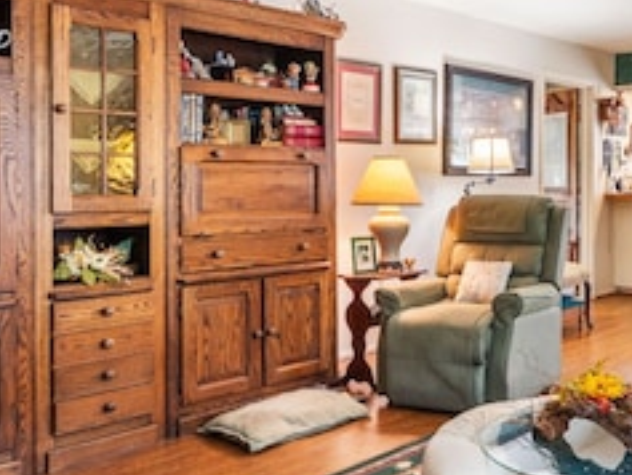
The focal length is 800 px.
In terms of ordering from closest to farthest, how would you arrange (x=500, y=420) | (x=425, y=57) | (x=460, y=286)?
1. (x=500, y=420)
2. (x=460, y=286)
3. (x=425, y=57)

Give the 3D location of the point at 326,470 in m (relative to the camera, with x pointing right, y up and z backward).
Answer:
(0.07, -0.93, -3.35)

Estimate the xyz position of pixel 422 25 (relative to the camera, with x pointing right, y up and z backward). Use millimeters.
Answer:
(739, 1460, -5377)

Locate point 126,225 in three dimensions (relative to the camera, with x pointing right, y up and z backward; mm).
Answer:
(-794, 65, -3809)

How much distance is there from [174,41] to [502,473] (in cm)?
265

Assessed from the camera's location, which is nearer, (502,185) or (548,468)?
(548,468)

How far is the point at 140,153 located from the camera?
3.79m

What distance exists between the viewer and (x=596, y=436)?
84.4 inches

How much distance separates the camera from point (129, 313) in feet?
12.4

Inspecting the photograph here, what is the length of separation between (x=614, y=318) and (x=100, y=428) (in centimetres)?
416

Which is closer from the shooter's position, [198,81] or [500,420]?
[500,420]

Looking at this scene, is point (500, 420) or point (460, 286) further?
point (460, 286)

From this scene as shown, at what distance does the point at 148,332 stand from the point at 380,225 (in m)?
1.50

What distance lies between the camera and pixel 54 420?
3608 millimetres

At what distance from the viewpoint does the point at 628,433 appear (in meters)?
2.02

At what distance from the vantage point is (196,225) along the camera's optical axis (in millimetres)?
3931

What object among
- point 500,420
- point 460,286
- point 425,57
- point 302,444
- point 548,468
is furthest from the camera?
point 425,57

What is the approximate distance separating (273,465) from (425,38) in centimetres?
314

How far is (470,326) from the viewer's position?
3878 mm

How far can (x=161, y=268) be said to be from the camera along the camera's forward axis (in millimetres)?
3840

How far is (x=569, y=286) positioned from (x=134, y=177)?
3.25 metres

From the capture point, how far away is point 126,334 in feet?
12.4

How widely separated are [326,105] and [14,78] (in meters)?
1.54
